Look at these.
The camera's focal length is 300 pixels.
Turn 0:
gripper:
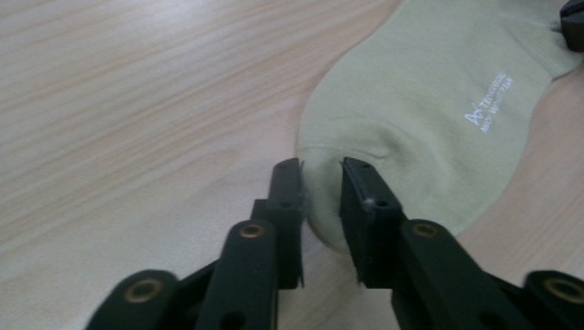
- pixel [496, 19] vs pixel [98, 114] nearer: pixel [98, 114]
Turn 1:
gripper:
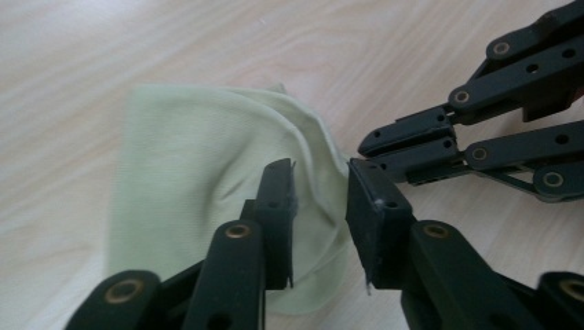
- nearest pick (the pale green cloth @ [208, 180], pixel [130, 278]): pixel [130, 278]
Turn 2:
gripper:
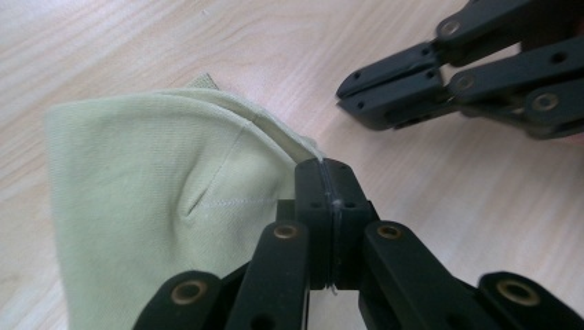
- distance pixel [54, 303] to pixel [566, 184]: 10 inches
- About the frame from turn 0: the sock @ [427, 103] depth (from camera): 5 inches
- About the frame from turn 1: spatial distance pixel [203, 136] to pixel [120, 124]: 2 inches
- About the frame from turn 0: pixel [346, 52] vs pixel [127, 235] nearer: pixel [127, 235]
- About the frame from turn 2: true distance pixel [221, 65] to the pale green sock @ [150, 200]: 3 inches
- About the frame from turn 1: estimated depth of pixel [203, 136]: 5 inches
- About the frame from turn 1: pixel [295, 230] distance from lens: 5 inches
